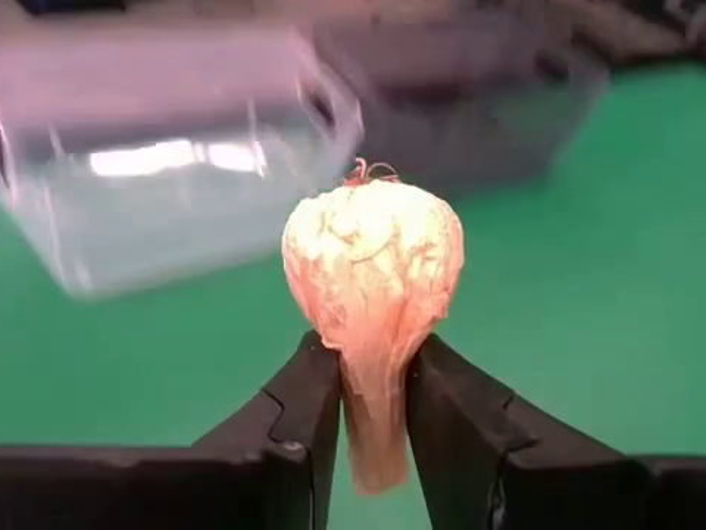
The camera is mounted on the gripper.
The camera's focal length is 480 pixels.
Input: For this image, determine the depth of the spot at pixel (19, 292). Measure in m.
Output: around 0.255 meters
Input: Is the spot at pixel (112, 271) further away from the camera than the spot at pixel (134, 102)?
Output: nope
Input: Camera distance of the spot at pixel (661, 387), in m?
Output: around 0.290 meters
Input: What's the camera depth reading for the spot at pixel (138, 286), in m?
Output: around 0.272 meters
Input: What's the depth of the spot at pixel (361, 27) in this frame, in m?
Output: around 0.376 meters
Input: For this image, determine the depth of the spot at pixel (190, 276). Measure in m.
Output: around 0.284 meters
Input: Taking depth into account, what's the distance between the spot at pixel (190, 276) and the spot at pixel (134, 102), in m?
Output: around 0.141 meters
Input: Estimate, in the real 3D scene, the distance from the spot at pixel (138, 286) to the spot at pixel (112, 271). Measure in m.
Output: around 0.018 meters
